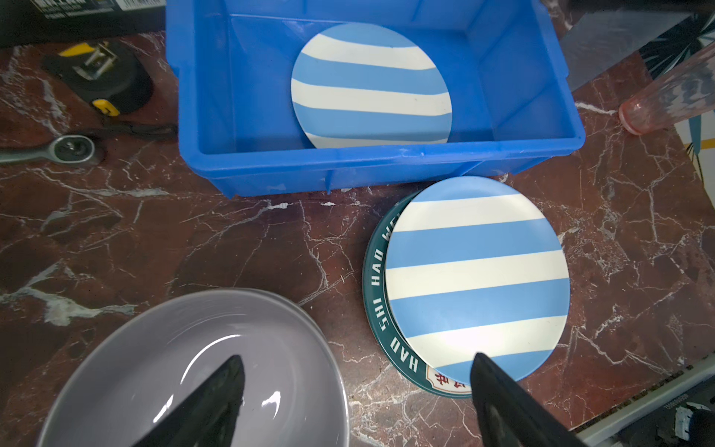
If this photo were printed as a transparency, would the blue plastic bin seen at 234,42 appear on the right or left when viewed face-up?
left
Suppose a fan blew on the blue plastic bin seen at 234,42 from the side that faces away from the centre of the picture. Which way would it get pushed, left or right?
right
